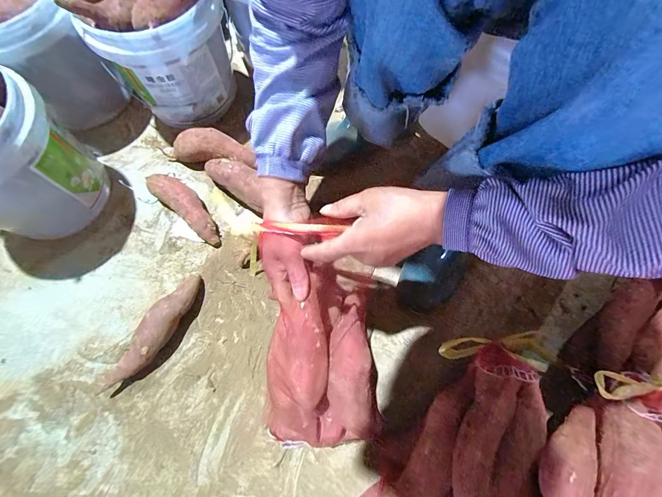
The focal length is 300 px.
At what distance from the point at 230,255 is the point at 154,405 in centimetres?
24.4

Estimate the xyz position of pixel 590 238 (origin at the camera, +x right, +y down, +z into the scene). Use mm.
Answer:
(188, -7, 215)

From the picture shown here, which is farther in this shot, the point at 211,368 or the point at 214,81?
the point at 214,81

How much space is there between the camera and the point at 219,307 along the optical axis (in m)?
0.471

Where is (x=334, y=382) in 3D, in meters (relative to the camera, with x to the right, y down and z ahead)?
(0.004, 0.162, 0.356)

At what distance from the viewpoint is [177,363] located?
448 mm

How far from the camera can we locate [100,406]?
0.433m

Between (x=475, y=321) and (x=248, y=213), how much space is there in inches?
16.35

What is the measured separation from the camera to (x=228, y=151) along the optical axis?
1.693 feet

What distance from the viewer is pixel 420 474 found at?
0.321 metres

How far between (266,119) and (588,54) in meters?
0.259

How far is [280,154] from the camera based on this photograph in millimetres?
318

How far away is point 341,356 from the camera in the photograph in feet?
1.186

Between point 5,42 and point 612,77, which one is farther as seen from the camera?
point 5,42

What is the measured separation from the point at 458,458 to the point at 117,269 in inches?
21.83

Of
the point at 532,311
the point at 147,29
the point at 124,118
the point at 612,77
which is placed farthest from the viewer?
the point at 124,118

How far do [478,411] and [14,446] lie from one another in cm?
62.7

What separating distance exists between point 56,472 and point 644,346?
2.648ft

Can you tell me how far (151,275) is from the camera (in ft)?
1.608

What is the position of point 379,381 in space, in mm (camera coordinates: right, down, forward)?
(72, 197, 437)

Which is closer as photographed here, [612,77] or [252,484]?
[612,77]

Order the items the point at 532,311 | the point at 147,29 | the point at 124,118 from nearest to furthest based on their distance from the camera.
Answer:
the point at 147,29 < the point at 532,311 < the point at 124,118

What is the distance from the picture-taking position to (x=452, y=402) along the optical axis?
35.5 centimetres
